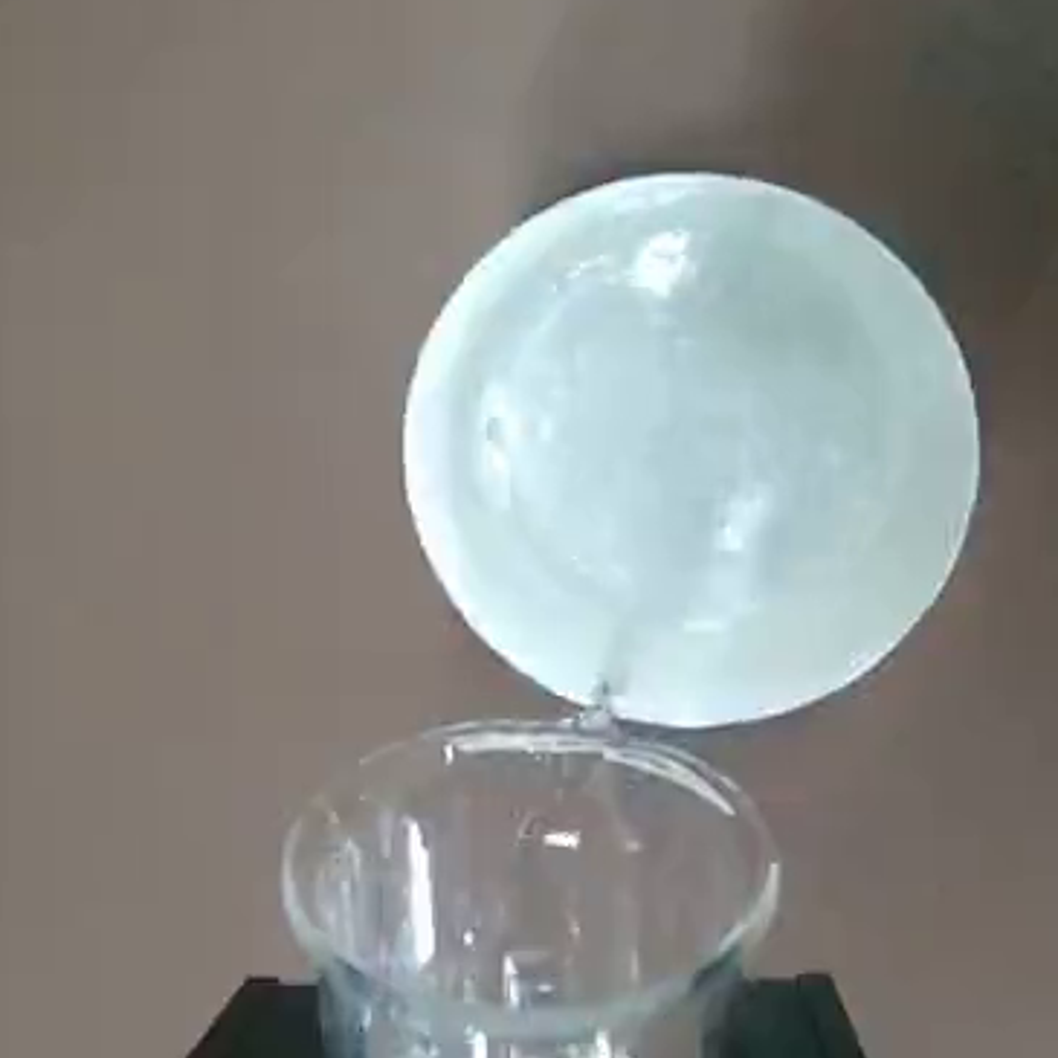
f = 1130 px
To grasp the white bowl, the gripper must open about 117 mm.
